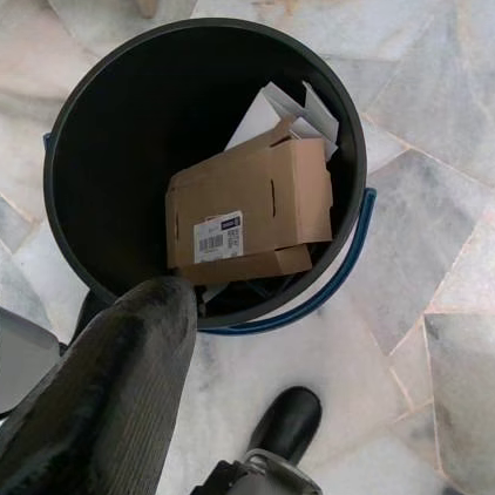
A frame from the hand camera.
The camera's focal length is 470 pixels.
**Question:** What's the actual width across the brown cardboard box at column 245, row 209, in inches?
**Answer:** 5.7 in or so.

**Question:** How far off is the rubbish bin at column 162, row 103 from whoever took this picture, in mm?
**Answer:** 506 mm from the camera.

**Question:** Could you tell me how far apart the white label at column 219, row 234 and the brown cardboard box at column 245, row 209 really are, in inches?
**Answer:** Best guess: 2.1 in.

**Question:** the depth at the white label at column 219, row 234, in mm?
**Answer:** I'd estimate 548 mm.

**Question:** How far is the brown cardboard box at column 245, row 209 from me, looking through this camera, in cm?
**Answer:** It's 51.3 cm away.

